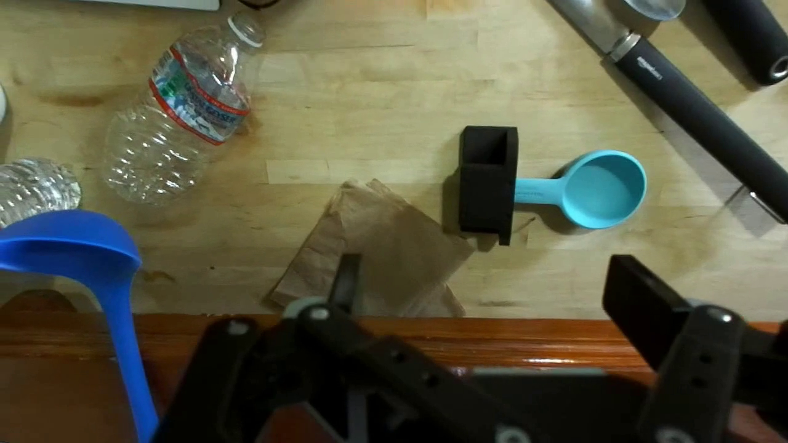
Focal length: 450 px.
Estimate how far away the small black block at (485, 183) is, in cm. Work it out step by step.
Physical size ≈ 9.2 cm
Opposite edges: (482, 233), (490, 126)
Size in pixels = √((490 − 482)² + (233 − 126)²) = 107 px
Depth = focal length × physical size / size in pixels = 450 × 9.2 / 107 = 38.7 cm
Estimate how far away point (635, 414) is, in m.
0.083
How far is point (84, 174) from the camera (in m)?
0.435
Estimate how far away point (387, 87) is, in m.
0.380
